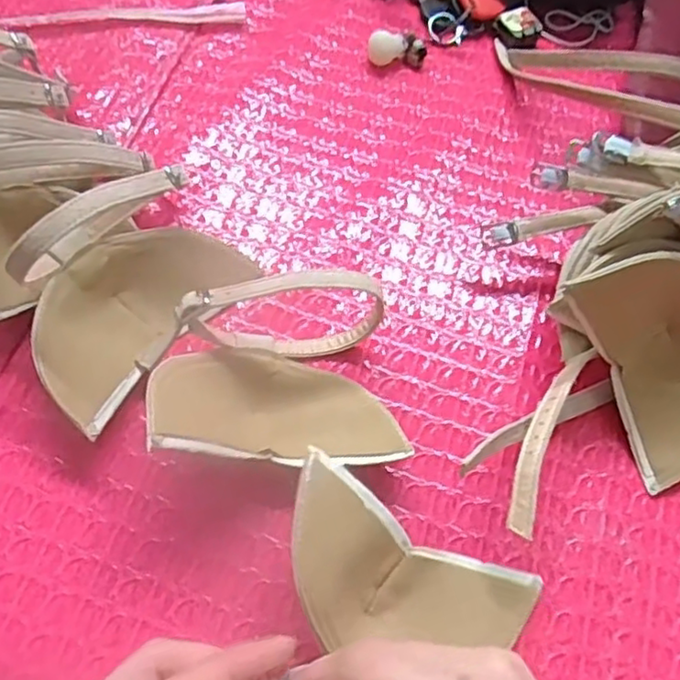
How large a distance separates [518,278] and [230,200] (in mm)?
172

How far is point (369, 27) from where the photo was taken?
1.511 feet

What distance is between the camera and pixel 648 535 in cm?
31.3

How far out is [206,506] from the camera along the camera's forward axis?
0.310 metres

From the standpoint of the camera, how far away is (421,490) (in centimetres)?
31.8

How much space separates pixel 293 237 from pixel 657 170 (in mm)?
193

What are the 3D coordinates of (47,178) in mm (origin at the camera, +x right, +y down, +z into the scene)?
(-151, -83, 343)

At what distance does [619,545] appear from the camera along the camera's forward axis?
0.311 metres

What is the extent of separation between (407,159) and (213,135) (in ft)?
0.396

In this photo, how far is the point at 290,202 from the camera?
393 millimetres

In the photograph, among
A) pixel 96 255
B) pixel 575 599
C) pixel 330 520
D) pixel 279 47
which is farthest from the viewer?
pixel 279 47

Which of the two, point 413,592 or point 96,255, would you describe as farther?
point 96,255

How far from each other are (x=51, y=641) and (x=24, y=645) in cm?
1.1

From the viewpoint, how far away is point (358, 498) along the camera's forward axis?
0.274m

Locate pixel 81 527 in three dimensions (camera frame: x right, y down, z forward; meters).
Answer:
(-0.118, 0.085, 0.303)

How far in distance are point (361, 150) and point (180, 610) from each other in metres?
0.277

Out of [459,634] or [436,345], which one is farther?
[436,345]

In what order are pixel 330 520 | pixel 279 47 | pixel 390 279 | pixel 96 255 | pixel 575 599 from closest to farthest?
pixel 330 520 → pixel 575 599 → pixel 96 255 → pixel 390 279 → pixel 279 47

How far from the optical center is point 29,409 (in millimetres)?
327

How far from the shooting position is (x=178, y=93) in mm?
426

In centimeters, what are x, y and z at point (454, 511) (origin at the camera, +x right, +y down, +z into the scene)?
(5.4, 8.1, 31.4)

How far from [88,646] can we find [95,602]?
0.69 inches

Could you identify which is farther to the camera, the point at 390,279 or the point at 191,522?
the point at 390,279
